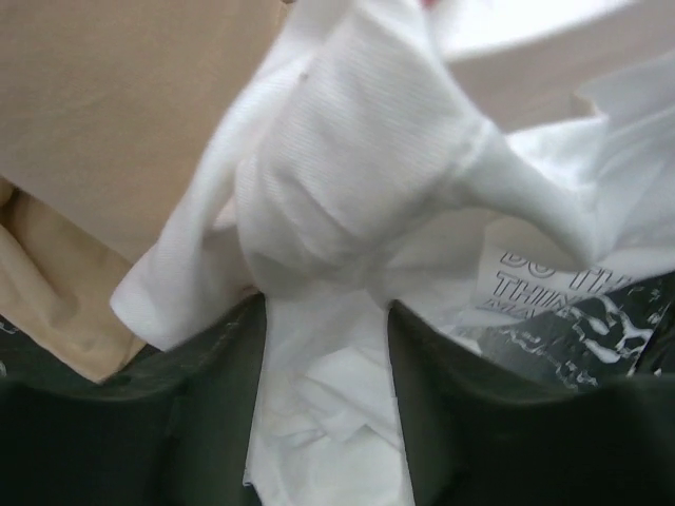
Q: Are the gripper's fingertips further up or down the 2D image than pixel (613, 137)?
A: In the 2D image, the gripper's fingertips appear further down.
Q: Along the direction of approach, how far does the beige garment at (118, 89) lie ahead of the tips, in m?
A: 0.012 m ahead.
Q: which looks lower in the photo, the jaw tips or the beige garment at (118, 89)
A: In the photo, the jaw tips appear lower than the beige garment at (118, 89).
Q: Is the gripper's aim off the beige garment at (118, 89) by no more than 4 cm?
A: No.
